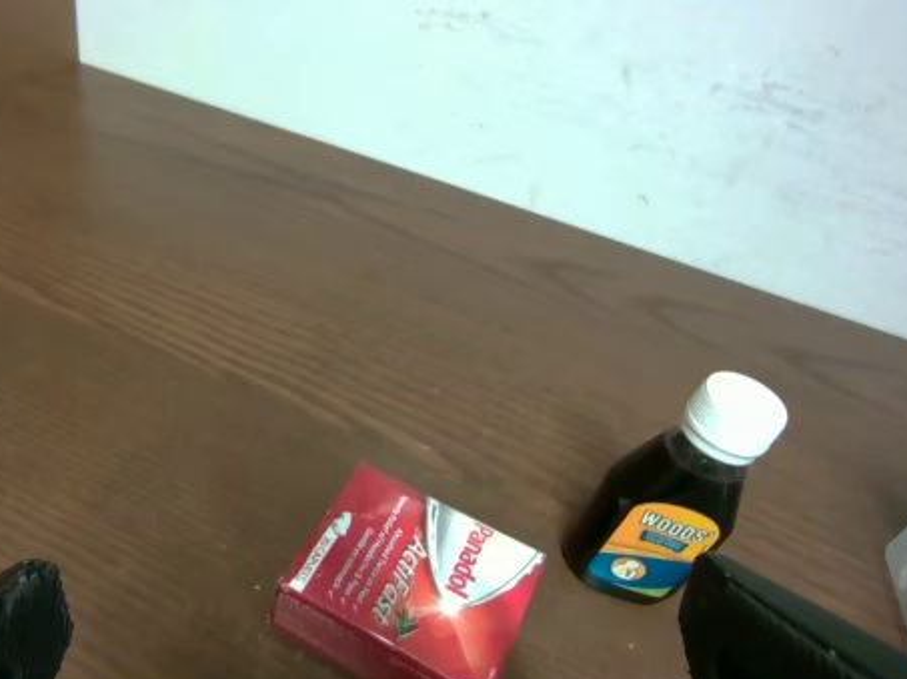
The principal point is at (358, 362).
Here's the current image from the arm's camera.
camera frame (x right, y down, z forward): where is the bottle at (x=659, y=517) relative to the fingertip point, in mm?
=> (121, 29, 164)
